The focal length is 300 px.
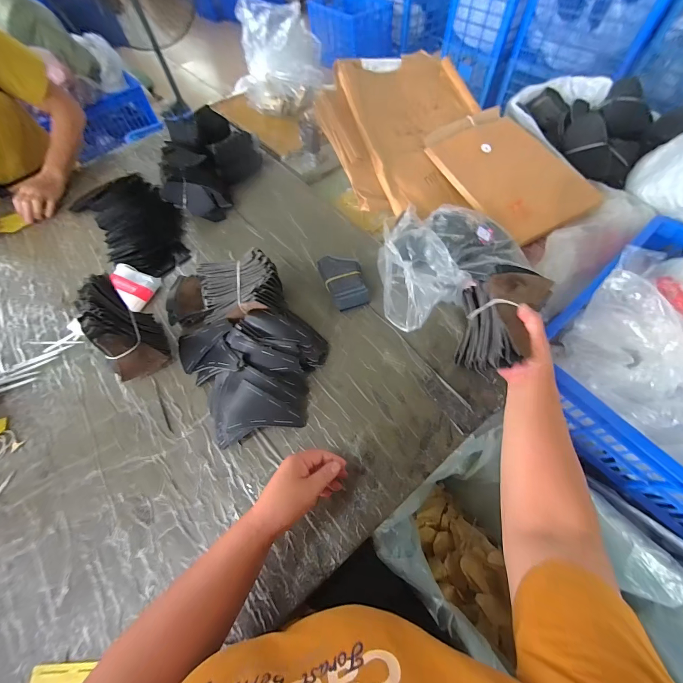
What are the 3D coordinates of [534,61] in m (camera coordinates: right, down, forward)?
(1.123, -1.627, 1.751)

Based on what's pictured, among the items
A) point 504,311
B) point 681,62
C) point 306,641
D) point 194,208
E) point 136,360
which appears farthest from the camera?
point 681,62

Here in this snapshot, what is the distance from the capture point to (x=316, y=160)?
2.648 ft

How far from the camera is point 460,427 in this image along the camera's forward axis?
0.473 metres

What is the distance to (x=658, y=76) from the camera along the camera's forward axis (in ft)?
4.935

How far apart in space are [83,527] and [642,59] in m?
2.694

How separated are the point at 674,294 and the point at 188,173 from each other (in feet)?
3.395

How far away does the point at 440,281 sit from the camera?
0.458 meters

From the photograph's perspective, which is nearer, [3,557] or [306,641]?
[306,641]

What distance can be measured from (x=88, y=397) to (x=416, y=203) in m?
0.777

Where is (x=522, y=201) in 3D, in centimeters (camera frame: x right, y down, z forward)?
(40.5, -31.3, 67.4)

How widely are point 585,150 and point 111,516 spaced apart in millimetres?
1230

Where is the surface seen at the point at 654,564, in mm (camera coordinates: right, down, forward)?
(478, 341, 461)

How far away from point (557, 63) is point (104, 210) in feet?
7.790

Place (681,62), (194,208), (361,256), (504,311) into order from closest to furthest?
(504,311)
(361,256)
(194,208)
(681,62)

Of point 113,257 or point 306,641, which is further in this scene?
point 113,257

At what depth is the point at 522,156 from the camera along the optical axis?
2.291ft

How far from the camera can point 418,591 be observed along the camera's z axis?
449 mm

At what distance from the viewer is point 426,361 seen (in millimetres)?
529

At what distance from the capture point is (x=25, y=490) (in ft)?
1.561

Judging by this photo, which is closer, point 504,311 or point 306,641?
point 306,641

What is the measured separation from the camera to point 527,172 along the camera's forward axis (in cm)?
68.5

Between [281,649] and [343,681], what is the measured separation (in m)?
0.065
